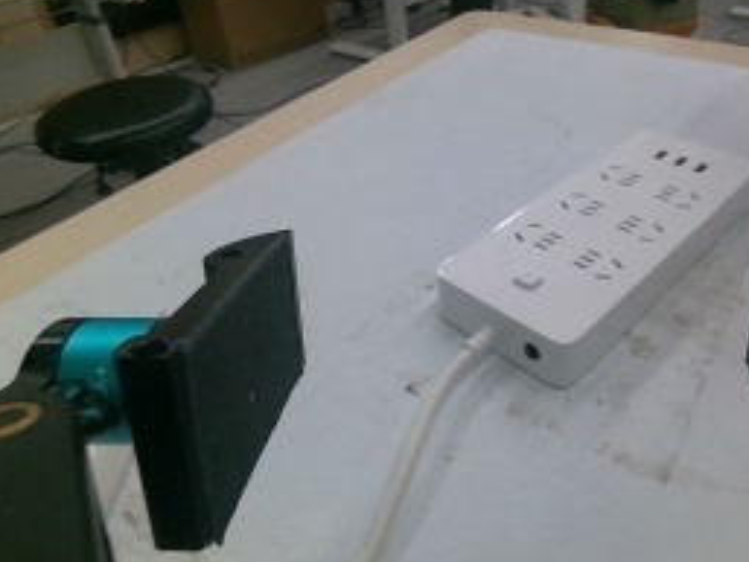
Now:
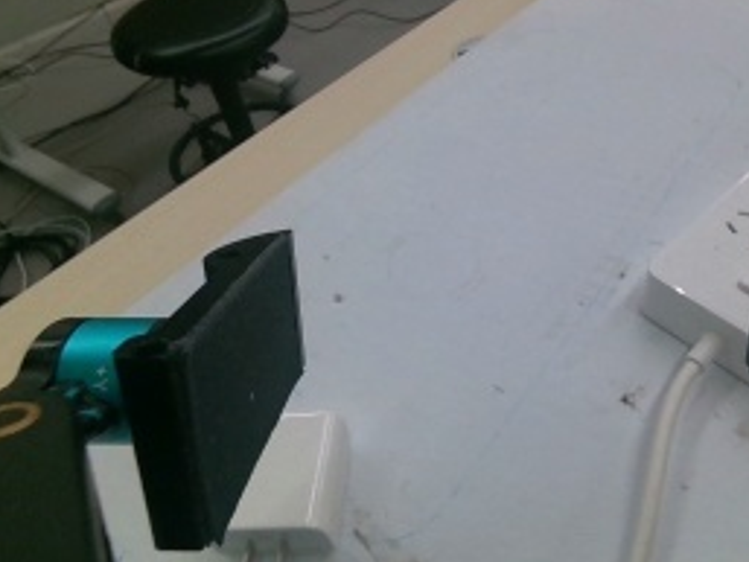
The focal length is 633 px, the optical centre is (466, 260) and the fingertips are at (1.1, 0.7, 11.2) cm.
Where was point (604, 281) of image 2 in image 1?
[413, 292]
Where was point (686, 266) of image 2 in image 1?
[471, 268]
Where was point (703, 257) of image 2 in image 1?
[488, 260]
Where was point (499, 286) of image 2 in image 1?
[316, 300]
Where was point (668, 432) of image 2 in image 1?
[432, 411]
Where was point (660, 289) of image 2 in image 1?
[447, 289]
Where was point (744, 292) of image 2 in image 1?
[519, 287]
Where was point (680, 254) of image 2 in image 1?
[468, 259]
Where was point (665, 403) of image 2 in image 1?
[436, 386]
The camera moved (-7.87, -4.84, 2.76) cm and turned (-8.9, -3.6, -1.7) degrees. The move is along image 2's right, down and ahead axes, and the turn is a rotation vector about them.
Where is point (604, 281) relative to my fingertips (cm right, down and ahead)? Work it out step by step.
Match in image 1: (413, 292)
Lens distortion: small
Without the rotation = (413, 292) rotated by (8.9, 3.6, 1.7) degrees = (453, 192)
Shift in x = 453 - 604 = -151 px
Pixels from centre = 453 - 466 = -13 px
Depth = (focal length * move right - pixels from centre * move ahead) / shift = (633 * (-7.87) - (-13) * 2.76) / (-151) = (-4981.71 - (-35.88)) / (-151) = -4945.83 / (-151) = 32.8 cm
Right of the camera = (x - centre x) * depth / focal length = (604 - 466) * 32.8 / 633 = 7.2 cm
Down from the camera = (y - centre y) * depth / focal length = (281 - 260) * 32.8 / 633 = 1.1 cm
From the fingertips = (right, down, depth) - fingertips = (7.2, 1.1, 32.8) - (1.1, 0.7, 11.2) = (6.1, 0.4, 21.6) cm
If I closed now, would that point be between the fingertips? no
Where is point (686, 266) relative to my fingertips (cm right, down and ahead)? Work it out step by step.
Match in image 1: (471, 268)
Lens distortion: small
Without the rotation = (471, 268) rotated by (8.9, 3.6, 1.7) degrees = (512, 170)
Shift in x = 512 - 686 = -174 px
Pixels from centre = 512 - 466 = 46 px
Depth = (focal length * move right - pixels from centre * move ahead) / shift = (633 * (-7.87) - 46 * 2.76) / (-174) = (-4981.71 - 126.96) / (-174) = -5108.67 / (-174) = 29.4 cm
Right of the camera = (x - centre x) * depth / focal length = (686 - 466) * 29.4 / 633 = 10.2 cm
Down from the camera = (y - centre y) * depth / focal length = (266 - 260) * 29.4 / 633 = 0.3 cm
From the fingertips = (right, down, depth) - fingertips = (10.2, 0.3, 29.4) - (1.1, 0.7, 11.2) = (9.1, -0.4, 18.2) cm
If I closed now, would that point be between the fingertips? no
